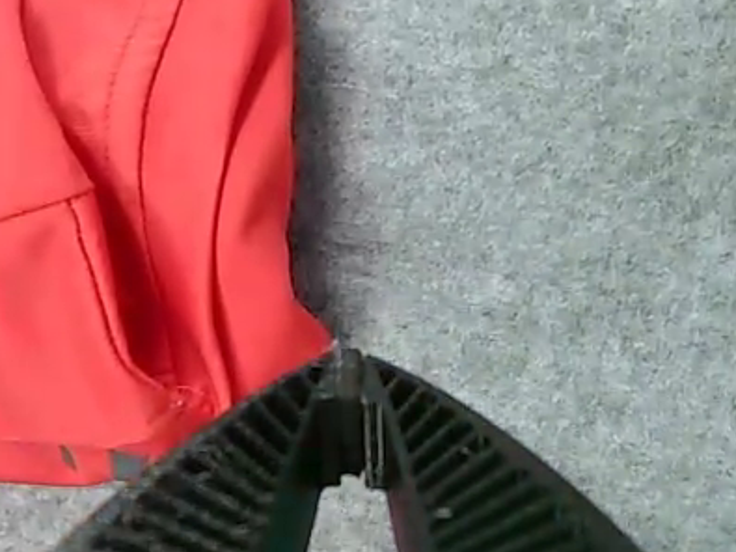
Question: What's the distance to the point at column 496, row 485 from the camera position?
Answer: around 96 mm

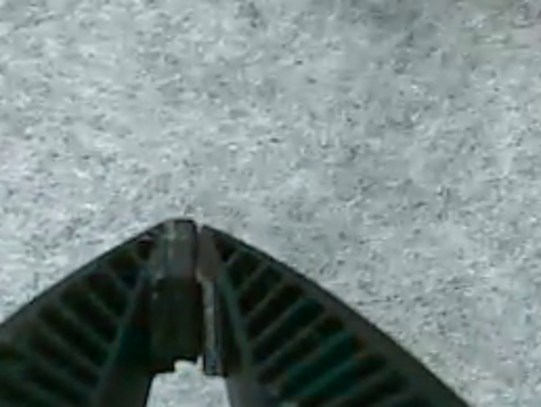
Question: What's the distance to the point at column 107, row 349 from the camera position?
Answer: around 106 mm

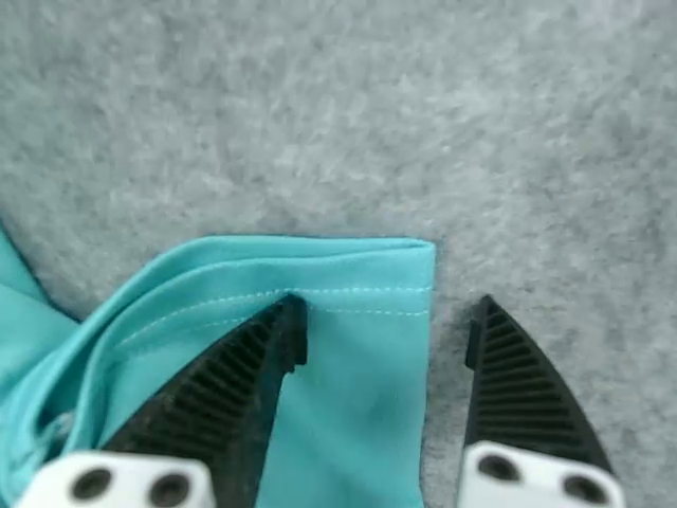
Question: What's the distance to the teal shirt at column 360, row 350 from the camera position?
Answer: around 121 mm

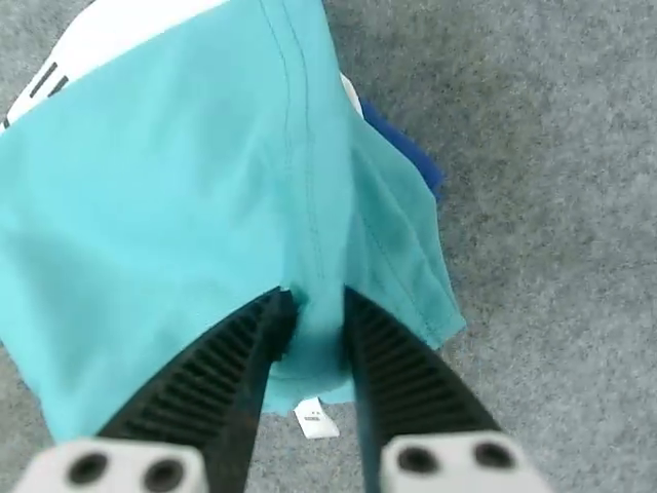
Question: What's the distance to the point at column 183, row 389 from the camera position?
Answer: around 91 mm

